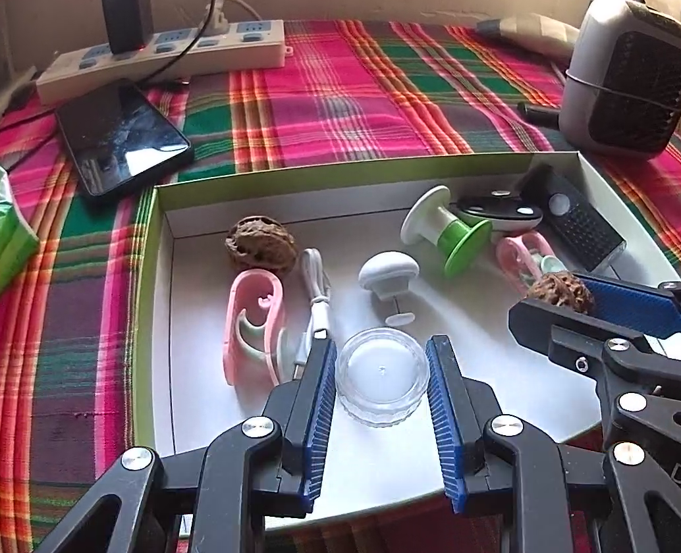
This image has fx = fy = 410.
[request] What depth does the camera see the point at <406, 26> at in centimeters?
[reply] 42.6 cm.
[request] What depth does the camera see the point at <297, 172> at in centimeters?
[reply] 18.4 cm.
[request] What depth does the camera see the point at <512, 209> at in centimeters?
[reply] 19.1 cm.
